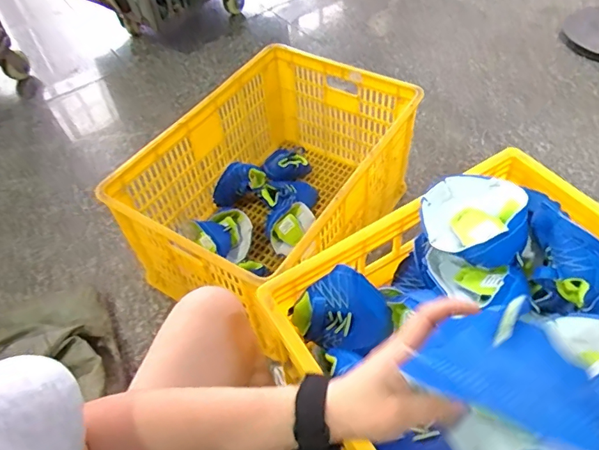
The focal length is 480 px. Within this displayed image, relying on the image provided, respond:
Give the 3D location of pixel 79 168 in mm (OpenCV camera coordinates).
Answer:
(-684, -175, 1500)

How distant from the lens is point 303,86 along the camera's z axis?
1232 mm

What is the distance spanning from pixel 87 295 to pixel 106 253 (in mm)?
208

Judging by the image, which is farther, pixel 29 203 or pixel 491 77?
pixel 491 77

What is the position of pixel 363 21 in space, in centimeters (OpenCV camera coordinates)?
(23.7, -75.4, 177.8)

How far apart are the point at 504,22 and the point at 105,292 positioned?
1616 millimetres

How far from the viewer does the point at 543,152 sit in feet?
4.27

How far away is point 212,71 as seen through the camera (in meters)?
1.66

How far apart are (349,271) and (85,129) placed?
159.7 cm

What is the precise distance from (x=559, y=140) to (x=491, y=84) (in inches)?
11.74

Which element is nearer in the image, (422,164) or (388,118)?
(388,118)

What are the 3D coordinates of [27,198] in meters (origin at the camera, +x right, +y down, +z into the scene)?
(-0.788, -0.076, 1.396)

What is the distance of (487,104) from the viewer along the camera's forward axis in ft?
4.82

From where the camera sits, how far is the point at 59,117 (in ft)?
5.84

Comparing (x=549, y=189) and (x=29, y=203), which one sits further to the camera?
(x=29, y=203)

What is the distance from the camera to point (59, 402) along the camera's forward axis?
1.066 feet

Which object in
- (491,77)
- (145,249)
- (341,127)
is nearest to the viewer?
(145,249)

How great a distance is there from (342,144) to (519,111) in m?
0.57

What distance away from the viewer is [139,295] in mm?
1140

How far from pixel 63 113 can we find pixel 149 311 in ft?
3.57

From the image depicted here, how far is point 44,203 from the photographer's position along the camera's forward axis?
1349 millimetres

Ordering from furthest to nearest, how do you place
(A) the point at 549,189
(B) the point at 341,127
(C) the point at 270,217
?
(B) the point at 341,127, (C) the point at 270,217, (A) the point at 549,189

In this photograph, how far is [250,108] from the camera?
1215 mm
